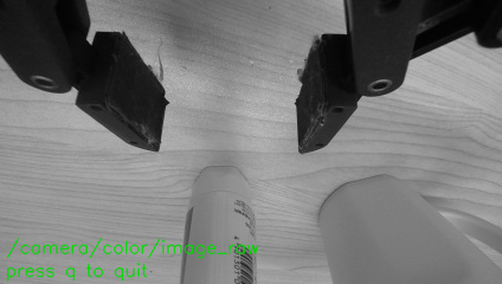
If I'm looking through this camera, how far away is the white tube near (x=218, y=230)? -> 120 millimeters.
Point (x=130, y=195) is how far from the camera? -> 170 millimeters.
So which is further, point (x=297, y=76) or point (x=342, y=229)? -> Point (x=342, y=229).
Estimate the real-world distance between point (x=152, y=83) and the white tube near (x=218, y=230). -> 71 millimeters.
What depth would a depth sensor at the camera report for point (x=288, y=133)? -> 154 millimeters.
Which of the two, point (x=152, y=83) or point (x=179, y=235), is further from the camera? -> Point (x=179, y=235).
